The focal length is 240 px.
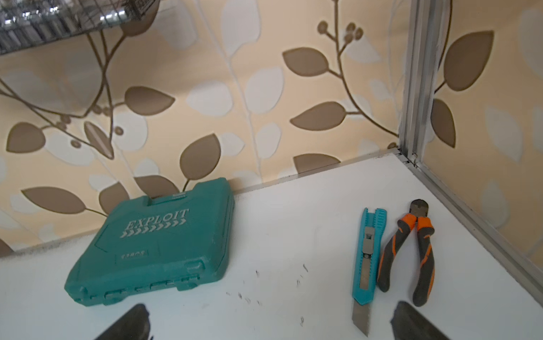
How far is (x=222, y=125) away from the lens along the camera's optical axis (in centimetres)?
47.0

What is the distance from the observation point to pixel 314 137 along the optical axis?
0.502m

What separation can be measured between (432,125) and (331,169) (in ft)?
0.626

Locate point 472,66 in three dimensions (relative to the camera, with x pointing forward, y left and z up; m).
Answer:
(0.329, -0.265, 0.126)

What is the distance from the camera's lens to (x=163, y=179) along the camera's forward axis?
1.676 ft

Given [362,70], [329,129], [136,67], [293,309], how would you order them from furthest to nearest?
[329,129], [362,70], [136,67], [293,309]

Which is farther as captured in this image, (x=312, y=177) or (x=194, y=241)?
(x=312, y=177)

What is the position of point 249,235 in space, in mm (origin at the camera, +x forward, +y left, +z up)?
(415, 39, -108)

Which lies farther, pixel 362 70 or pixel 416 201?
pixel 362 70

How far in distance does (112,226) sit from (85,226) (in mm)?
187

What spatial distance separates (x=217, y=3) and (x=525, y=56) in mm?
389

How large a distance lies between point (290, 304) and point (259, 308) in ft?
0.135

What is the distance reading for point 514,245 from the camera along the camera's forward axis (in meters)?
0.314

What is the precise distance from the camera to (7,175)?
1.534ft

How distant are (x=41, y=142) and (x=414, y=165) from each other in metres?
0.719

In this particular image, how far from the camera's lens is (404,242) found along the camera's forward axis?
13.30 inches

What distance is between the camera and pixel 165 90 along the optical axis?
42.8 centimetres

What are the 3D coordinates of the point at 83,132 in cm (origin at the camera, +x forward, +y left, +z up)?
(44.6, 35.7, 6.5)

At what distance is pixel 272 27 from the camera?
0.401 metres

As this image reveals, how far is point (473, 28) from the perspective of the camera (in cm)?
31.7

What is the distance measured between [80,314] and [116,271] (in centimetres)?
10.7

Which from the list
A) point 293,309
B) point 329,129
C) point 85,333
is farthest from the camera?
point 329,129

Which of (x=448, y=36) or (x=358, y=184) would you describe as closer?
(x=448, y=36)
